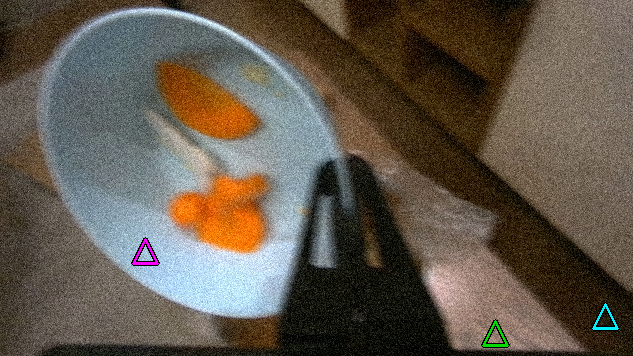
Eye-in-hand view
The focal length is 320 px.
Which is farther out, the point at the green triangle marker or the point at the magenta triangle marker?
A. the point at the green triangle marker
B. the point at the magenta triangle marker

A

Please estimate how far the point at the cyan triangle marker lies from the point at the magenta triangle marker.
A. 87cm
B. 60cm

B

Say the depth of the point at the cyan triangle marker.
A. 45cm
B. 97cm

A

